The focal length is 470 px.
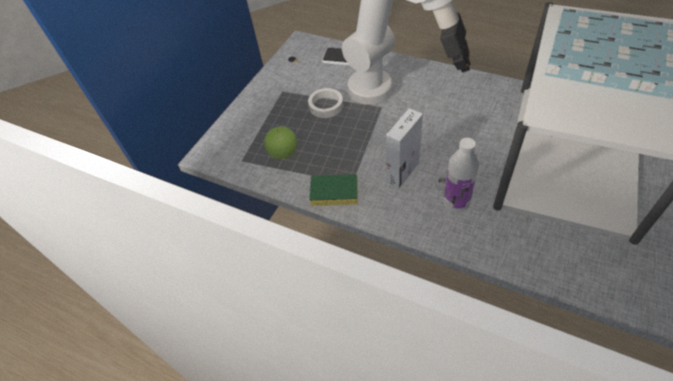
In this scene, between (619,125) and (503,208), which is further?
(503,208)

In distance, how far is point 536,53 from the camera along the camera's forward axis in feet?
3.897

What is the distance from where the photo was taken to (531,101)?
2.958ft

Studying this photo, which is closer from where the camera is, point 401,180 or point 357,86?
point 401,180

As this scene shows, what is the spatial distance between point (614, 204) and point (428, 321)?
0.862 metres

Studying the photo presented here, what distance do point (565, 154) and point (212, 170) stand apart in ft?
2.877

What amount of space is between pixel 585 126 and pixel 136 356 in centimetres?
179.3

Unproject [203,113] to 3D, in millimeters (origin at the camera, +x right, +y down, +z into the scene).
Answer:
(-437, -254, 1557)

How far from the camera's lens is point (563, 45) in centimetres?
94.9

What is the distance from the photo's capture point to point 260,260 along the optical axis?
16.91 inches

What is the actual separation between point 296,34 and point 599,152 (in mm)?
974

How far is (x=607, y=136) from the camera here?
0.831 metres

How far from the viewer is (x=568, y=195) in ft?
3.466

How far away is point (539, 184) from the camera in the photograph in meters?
1.082

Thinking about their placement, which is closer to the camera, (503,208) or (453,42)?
(453,42)

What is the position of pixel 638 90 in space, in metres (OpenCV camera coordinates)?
(0.571, -0.189, 0.885)

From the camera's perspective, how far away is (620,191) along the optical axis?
1051 millimetres
